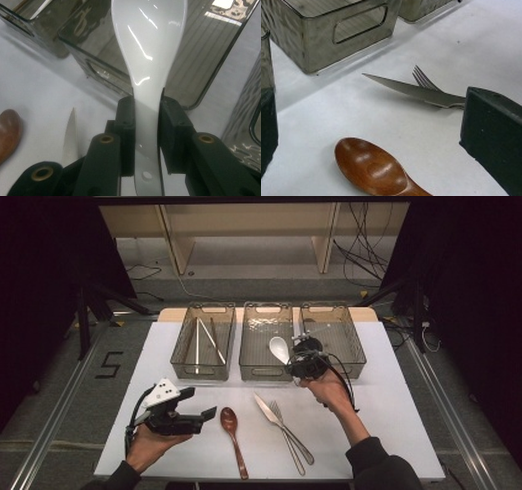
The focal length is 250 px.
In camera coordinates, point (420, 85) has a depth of 288 mm.
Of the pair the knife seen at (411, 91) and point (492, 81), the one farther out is point (492, 81).
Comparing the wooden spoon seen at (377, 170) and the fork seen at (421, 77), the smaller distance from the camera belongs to the wooden spoon.
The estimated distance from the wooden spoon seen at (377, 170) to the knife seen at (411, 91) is 100 mm.
